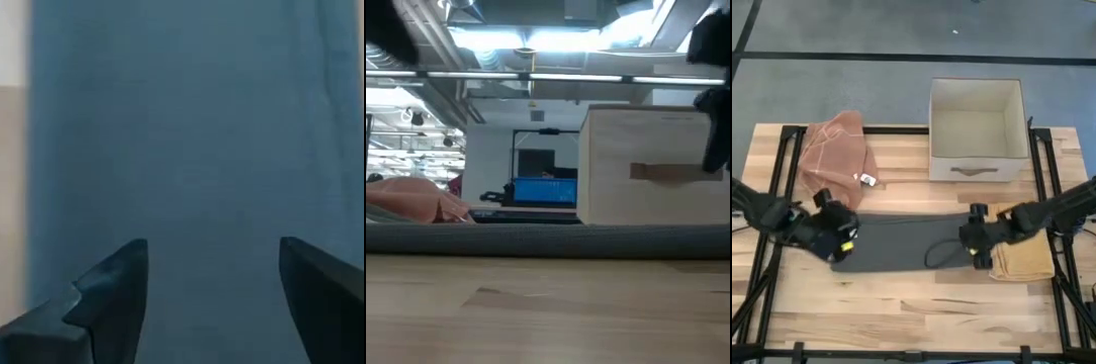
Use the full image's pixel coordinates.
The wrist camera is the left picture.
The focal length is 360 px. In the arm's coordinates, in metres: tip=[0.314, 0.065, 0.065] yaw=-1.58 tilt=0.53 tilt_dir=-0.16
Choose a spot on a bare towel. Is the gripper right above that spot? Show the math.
Bare towel: pixel (194, 130)
Going straight down, the gripper lands at: (192, 259)
Error right in the image: about 0.000 m
Error up in the image: about 0.067 m
Image right, in the arm's axes = (cos(yaw), sin(yaw)) = (cos(-1.58), sin(-1.58)) = (-0.009, -1.000)
Image up, in the arm's axes = (-sin(yaw), cos(yaw)) = (1.000, -0.009)
Move = error right * image right + error up * image up = 0.000 * (-0.009, -1.000) + 0.067 * (1.000, -0.009) = (0.067, -0.001) m
New position = tip + move = (0.314, 0.065) + (0.067, -0.001) = (0.381, 0.064) m
Length of the move = sqrt(0.067^2 + (-0.001)^2) = 0.067 m
Lined up (within 0.02 m)? 0.067 >= 0.02, so no
